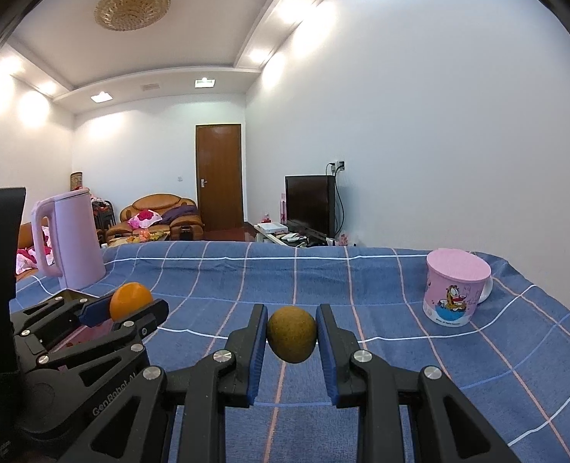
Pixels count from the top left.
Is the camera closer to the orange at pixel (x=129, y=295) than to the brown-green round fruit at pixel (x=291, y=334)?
No.

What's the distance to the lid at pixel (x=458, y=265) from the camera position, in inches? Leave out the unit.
10

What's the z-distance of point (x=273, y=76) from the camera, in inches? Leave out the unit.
106

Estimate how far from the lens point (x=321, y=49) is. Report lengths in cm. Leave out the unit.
162

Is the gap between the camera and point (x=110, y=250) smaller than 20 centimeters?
No.

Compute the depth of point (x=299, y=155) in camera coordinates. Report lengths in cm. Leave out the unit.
226

